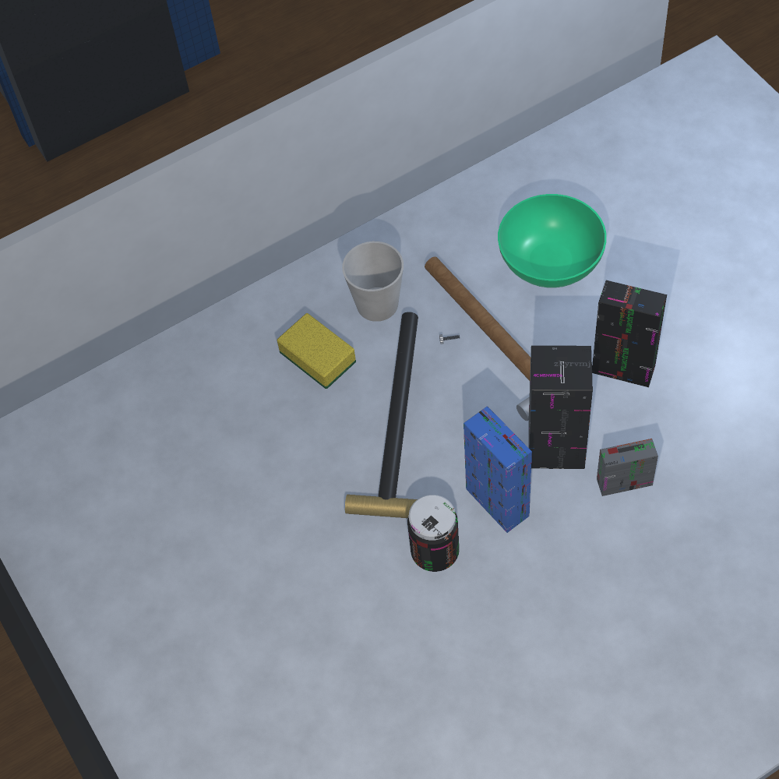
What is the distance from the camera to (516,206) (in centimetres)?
228.6

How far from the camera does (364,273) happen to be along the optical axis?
2.264 metres

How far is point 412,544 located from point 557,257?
1.814ft

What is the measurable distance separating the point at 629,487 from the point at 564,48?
2.818 ft

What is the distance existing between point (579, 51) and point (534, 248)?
0.469 meters

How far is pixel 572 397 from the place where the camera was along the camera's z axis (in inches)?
76.80

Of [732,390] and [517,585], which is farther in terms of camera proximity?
[732,390]

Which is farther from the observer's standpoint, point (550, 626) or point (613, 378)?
point (613, 378)

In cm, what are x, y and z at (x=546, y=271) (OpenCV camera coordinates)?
(23.8, -17.9, 229.0)

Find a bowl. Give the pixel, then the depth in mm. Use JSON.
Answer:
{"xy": [551, 240], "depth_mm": 2319}

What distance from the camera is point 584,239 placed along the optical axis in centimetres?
230.0

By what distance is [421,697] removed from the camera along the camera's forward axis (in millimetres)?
1956

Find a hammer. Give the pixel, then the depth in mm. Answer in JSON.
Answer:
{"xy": [393, 435], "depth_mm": 2133}

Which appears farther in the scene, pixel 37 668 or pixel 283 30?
pixel 283 30

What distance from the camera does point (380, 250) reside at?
7.319 feet

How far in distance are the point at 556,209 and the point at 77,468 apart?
32.16 inches

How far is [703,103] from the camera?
96.43 inches

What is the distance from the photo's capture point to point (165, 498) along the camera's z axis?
2.132 metres

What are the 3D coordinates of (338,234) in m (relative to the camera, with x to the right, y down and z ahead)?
(-0.088, -0.267, 2.596)
